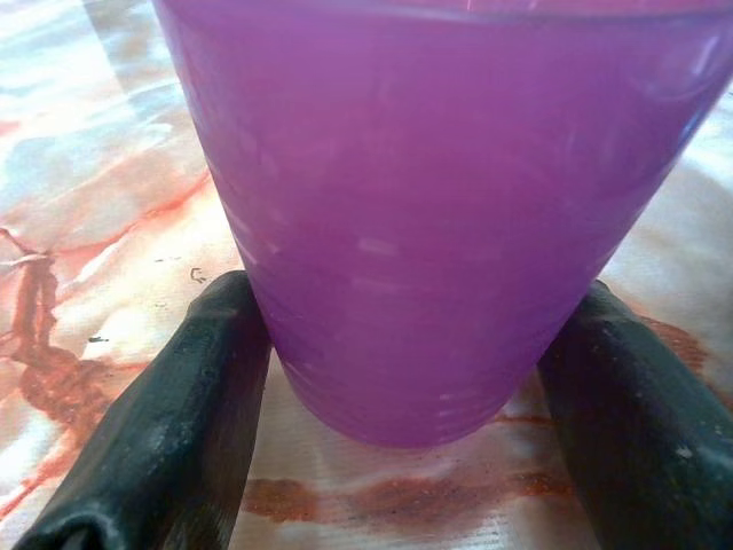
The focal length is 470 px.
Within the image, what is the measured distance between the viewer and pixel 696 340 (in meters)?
0.108

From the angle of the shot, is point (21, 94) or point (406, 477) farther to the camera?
point (21, 94)

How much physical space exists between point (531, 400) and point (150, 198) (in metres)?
0.145

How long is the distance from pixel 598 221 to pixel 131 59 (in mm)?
296

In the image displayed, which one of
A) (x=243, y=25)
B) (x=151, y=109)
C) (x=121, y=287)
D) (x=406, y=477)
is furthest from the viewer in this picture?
(x=151, y=109)

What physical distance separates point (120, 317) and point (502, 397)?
102 millimetres

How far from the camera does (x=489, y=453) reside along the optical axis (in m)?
0.093

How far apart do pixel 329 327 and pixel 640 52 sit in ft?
0.199

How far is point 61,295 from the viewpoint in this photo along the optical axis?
0.138 metres

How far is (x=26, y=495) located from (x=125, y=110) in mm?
185

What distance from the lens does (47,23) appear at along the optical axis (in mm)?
335

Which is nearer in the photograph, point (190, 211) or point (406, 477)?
point (406, 477)

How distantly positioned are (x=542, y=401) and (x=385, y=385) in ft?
0.144

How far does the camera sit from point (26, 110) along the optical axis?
0.234 metres

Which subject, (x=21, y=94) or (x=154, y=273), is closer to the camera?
(x=154, y=273)

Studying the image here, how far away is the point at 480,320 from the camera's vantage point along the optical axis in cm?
6.1

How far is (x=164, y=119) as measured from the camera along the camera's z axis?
0.702ft

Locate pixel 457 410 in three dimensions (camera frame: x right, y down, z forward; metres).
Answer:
(0.016, 0.025, 0.086)

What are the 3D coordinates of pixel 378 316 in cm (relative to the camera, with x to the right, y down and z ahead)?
(0.1, 0.6, 6.0)

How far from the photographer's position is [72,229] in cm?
16.1

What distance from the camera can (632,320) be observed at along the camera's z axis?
0.234 feet

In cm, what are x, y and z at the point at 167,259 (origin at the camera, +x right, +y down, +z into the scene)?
(-6.3, -0.4, 14.5)

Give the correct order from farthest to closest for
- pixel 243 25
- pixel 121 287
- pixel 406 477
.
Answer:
pixel 121 287 > pixel 406 477 > pixel 243 25
